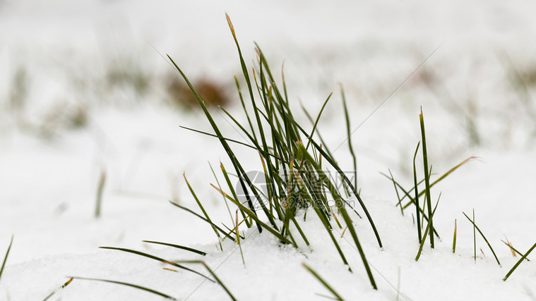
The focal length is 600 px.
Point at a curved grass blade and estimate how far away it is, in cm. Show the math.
Position in the image: (340, 209)
Endpoints: (301, 143), (376, 288)
Span in the image = sqrt((376 - 301)^2 + (288 - 143)^2) = 163 px
Physical span: about 7.5 cm
Distance from the camera = focal length * physical span / span in the image = 600 * 7.5 / 163 = 27.6 cm
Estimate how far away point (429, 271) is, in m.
0.281
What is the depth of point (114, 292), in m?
0.273
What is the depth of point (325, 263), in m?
0.277
